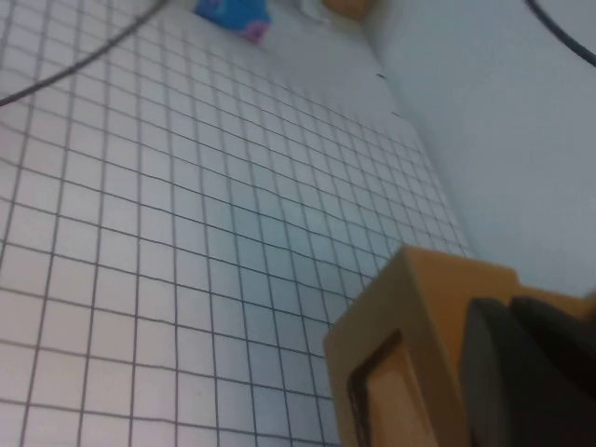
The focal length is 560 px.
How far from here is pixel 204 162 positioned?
714 mm

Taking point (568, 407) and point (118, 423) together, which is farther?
point (118, 423)

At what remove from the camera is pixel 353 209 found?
840 millimetres

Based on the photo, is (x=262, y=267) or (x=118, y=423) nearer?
(x=118, y=423)

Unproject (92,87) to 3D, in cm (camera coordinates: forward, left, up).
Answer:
(68.7, 24.0, 17.3)

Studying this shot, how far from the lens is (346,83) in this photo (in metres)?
1.122

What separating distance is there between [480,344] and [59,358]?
0.418 m

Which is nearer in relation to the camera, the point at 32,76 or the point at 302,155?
the point at 32,76

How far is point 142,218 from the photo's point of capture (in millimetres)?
596

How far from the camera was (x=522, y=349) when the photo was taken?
0.090 m

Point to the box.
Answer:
[410,354]

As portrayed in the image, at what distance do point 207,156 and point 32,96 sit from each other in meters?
0.210

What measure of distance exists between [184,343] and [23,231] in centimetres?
17.5

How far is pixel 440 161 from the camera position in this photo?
1.061m

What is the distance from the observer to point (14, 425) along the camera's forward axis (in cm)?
40.3

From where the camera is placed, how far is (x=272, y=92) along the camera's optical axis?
93.1 cm

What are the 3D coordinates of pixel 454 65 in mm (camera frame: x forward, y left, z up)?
(1061, -308, 308)

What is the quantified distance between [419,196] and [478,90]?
0.721ft
